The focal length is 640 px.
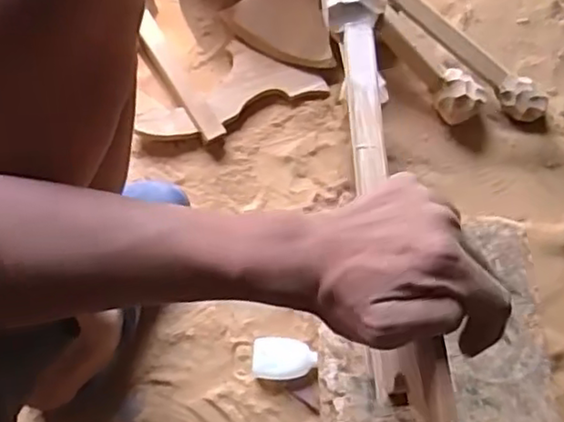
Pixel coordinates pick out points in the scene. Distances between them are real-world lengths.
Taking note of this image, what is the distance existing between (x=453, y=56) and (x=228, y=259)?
592mm

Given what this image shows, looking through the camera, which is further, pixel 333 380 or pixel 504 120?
pixel 504 120

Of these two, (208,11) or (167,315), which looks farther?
(208,11)

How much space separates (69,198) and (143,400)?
412mm

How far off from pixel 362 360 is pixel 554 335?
0.310 metres

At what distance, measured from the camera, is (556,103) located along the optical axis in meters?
0.841

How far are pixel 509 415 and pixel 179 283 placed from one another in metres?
0.358

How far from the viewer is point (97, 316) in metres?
0.614

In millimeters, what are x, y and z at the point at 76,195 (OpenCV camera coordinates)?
(-108, -8, 345)

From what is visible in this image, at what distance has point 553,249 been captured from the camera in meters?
0.782

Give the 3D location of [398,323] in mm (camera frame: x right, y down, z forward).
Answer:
(58, 56, 316)

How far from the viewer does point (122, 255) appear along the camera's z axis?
1.097ft

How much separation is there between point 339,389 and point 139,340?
0.265m

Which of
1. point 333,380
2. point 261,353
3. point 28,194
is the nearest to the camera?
point 28,194

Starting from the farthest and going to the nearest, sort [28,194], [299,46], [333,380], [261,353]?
[299,46], [261,353], [333,380], [28,194]

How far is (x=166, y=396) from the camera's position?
27.39 inches

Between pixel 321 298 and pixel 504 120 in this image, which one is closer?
pixel 321 298

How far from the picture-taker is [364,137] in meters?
0.528

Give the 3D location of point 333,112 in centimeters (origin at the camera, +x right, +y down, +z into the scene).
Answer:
(6.6, -12.7, 82.4)

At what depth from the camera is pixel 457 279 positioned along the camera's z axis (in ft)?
1.039

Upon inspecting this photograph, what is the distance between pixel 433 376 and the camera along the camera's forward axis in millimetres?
328

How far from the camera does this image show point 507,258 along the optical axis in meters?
0.607

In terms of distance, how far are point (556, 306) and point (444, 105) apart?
0.917 feet
